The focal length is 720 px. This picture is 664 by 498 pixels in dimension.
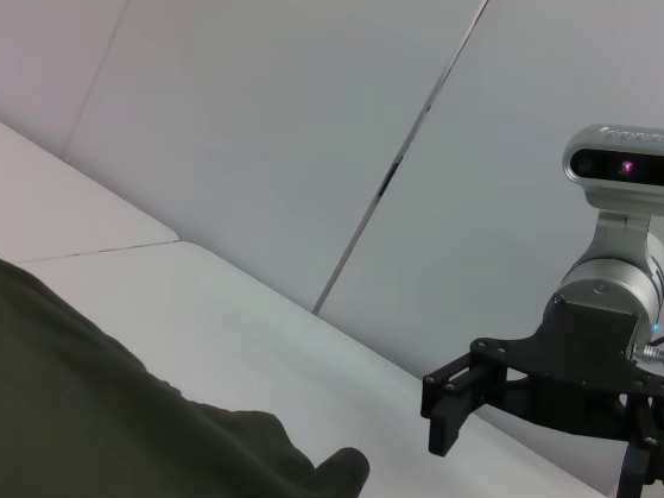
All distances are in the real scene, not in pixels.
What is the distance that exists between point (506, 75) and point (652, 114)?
140mm

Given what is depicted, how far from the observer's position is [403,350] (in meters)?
0.783

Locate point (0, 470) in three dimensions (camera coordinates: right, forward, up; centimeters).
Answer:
(-15.8, 34.9, -10.6)

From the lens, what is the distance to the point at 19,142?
844mm

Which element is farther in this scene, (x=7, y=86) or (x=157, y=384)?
(x=7, y=86)

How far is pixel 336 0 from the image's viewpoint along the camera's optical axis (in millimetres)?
746

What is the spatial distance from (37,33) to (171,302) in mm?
405

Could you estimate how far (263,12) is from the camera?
0.768m

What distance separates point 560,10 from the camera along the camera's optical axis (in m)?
0.692

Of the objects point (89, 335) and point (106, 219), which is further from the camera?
point (106, 219)

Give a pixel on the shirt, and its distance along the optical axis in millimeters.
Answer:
(109, 447), 401 millimeters

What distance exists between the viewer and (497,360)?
388 millimetres

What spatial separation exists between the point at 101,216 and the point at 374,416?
0.350 metres

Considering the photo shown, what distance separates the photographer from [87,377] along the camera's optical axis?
452mm

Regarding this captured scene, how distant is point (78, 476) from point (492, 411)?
1.650 ft

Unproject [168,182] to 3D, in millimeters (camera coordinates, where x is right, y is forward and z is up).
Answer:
(-186, 826, 76)

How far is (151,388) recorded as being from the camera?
464mm

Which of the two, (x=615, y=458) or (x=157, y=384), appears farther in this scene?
(x=615, y=458)
